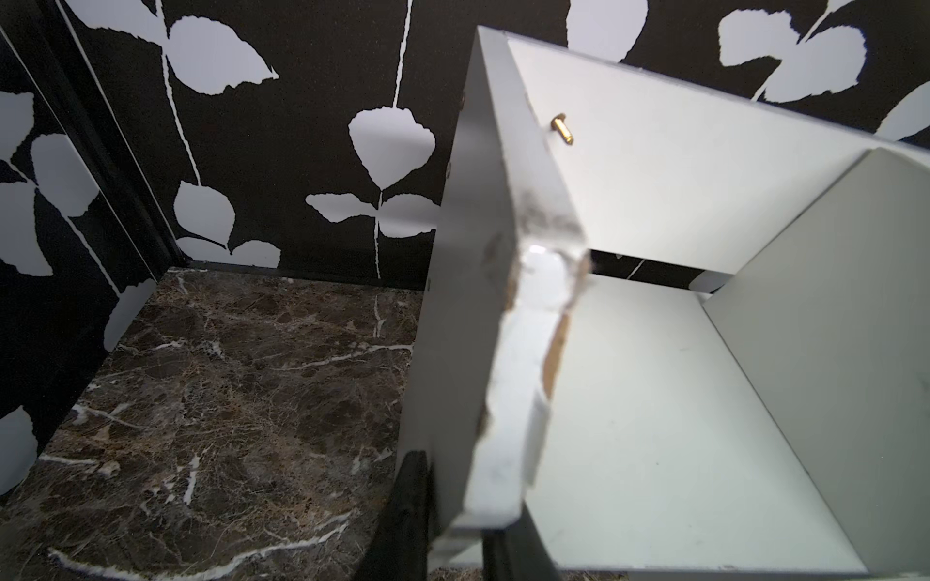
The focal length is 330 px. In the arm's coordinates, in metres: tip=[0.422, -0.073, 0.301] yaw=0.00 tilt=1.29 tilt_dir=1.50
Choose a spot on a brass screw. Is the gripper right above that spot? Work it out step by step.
Brass screw: pixel (557, 124)
Spot straight below the gripper: (457, 466)
Offset right in the picture ≈ 0.031 m
Offset up in the picture ≈ 0.113 m
Picture right, in the arm's axes = (cos(yaw), sin(yaw)) = (cos(0.00), sin(0.00)) = (1.000, 0.000)
Picture up, in the arm's axes = (-sin(yaw), cos(yaw)) = (0.000, 1.000)
Move = offset right × picture right + offset up × picture up = 0.031 × (1.000, 0.000) + 0.113 × (0.000, 1.000) = (0.031, 0.113) m
Goal = tip + move = (0.422, -0.073) + (0.031, 0.113) = (0.453, 0.040) m
Distance to move = √(0.031² + 0.113²) = 0.117 m
Lined up (within 0.02 m)? 0.117 ≥ 0.02, so no
